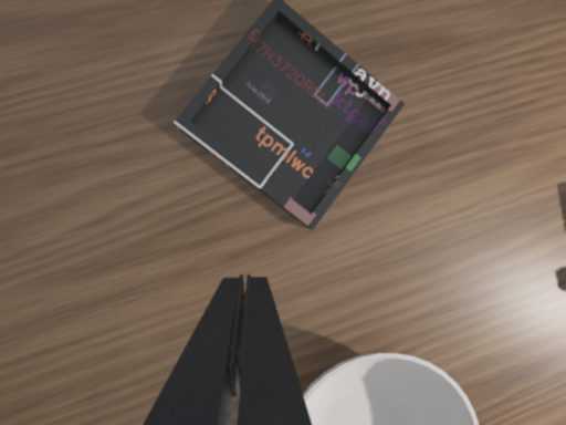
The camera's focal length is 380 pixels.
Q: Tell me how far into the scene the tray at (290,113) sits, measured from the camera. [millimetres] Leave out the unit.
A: 291
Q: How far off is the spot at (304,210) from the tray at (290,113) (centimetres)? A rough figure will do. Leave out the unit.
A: 8
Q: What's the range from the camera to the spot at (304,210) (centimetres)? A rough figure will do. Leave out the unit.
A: 28
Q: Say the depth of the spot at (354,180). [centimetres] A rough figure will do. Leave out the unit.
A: 30
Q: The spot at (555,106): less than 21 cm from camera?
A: No
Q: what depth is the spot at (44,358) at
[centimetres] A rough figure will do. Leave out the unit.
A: 26
